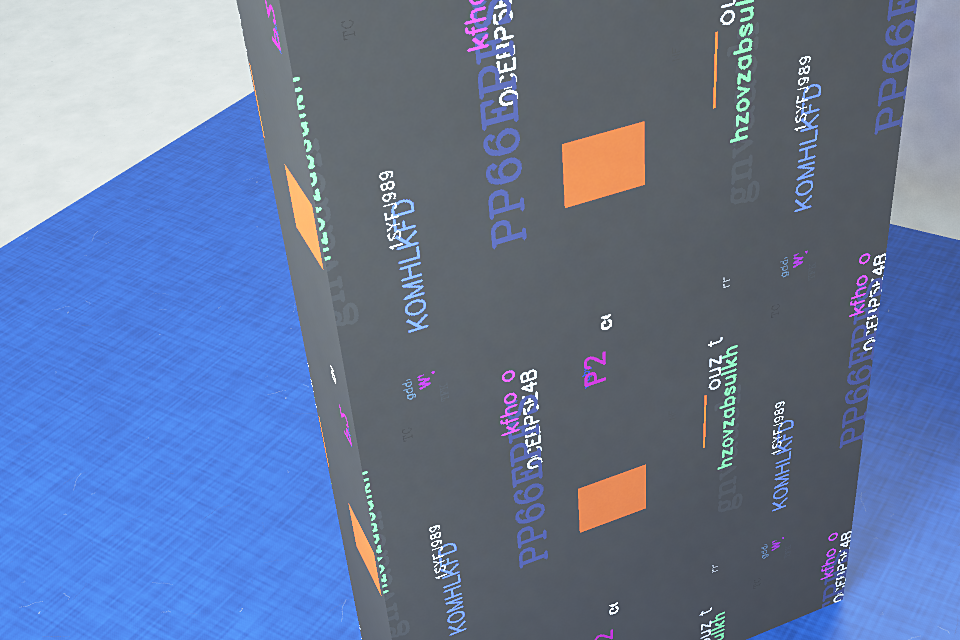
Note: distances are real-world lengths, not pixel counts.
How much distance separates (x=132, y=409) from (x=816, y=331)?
0.36 meters

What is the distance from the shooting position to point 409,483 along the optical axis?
1.278ft

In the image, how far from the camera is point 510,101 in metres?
0.33

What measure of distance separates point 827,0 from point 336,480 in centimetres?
21.5

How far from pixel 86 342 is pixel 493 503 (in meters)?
0.37

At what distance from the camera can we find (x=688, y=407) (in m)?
0.42

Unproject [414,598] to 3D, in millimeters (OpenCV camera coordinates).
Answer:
(-21, 89, 417)

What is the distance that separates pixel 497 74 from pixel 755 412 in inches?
6.58

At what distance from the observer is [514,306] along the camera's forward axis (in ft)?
1.21

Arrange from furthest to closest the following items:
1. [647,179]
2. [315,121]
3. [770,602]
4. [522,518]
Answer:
[770,602], [522,518], [647,179], [315,121]

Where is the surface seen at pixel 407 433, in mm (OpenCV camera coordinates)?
(-21, 33, 379)

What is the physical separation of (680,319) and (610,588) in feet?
0.36

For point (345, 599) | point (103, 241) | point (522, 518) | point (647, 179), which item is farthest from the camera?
point (103, 241)

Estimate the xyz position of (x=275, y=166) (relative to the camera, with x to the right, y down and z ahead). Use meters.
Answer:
(-0.057, -0.043, 0.365)

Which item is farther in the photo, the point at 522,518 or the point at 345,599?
the point at 345,599

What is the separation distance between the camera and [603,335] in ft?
1.28

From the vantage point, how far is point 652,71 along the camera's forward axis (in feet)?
1.14

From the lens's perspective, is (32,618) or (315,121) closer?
(315,121)

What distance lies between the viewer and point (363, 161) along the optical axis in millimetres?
326

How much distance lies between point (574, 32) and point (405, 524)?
158mm

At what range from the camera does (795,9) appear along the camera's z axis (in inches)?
13.96

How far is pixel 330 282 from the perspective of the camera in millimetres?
341

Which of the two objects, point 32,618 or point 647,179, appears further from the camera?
point 32,618
